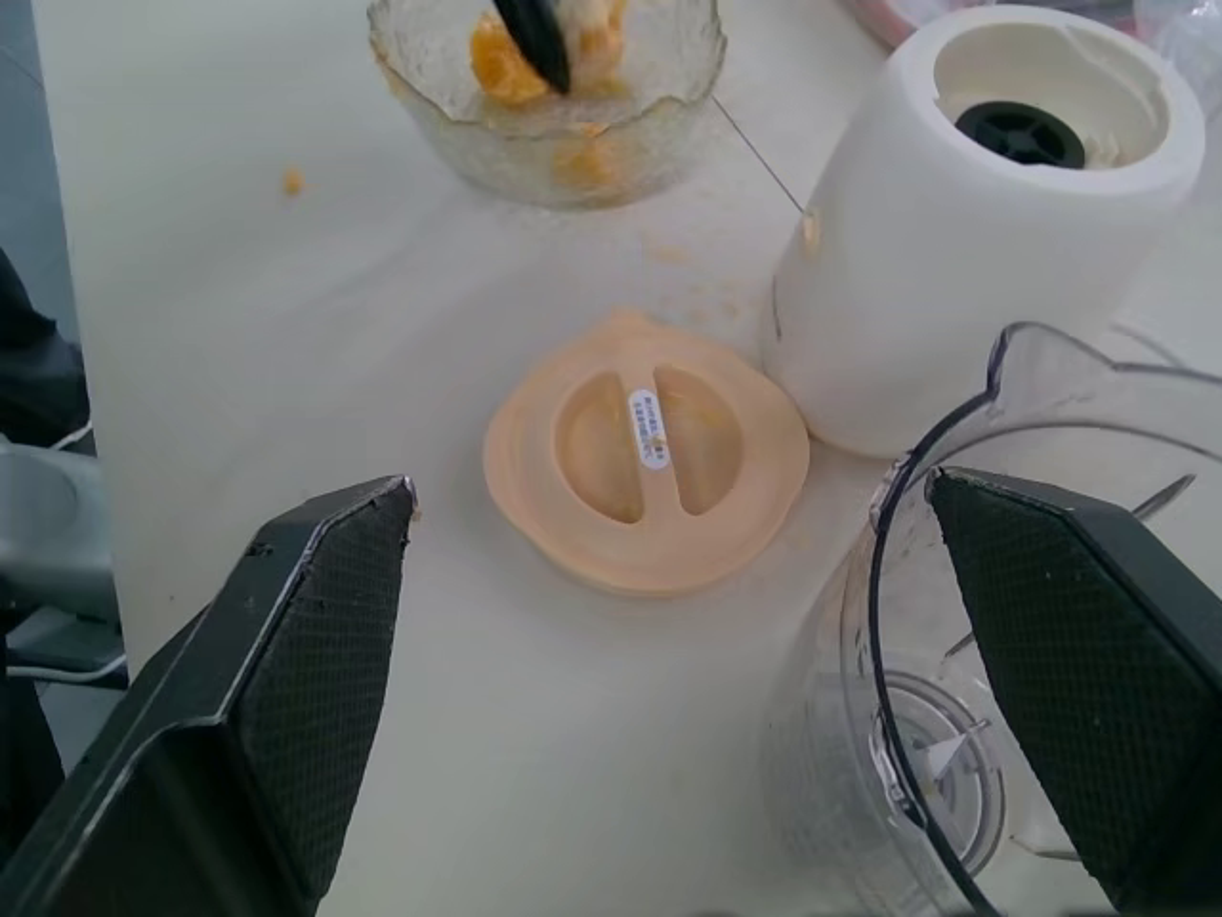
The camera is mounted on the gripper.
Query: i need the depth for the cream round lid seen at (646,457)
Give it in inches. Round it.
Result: I'd estimate 12 in.
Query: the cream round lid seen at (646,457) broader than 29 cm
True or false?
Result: false
